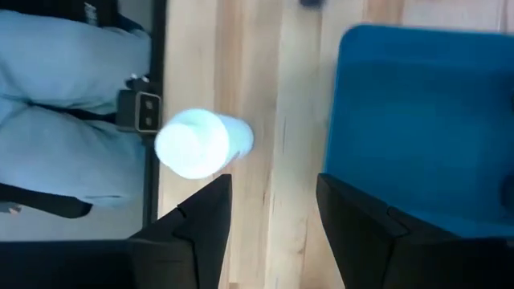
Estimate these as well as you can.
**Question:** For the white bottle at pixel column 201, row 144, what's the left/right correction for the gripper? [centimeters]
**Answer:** left: 4.4 cm

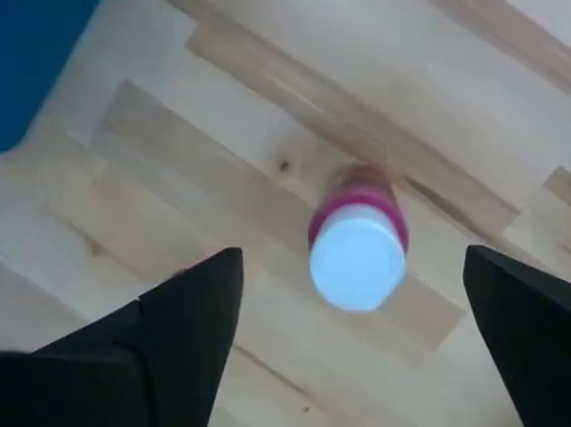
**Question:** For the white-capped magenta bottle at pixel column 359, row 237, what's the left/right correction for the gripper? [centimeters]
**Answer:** left: 0.1 cm

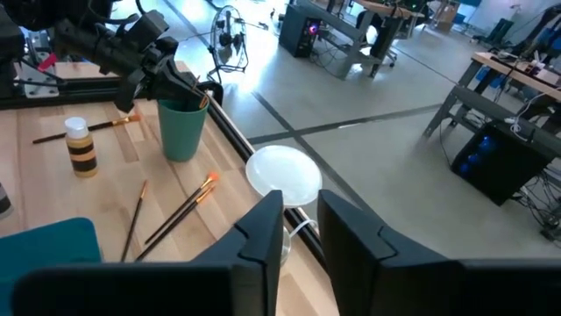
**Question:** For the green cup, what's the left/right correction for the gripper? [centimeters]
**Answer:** left: 17.6 cm

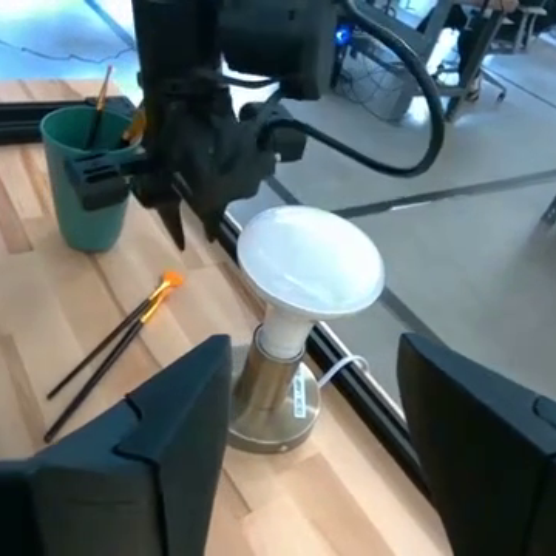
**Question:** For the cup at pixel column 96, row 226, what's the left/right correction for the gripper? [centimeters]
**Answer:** left: 18.7 cm

